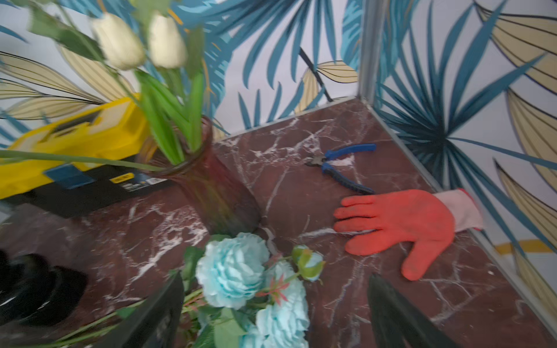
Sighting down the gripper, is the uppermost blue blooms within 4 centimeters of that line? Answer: No.
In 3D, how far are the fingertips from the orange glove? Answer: 30.6 centimeters.
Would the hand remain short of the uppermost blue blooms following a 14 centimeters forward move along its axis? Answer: No.
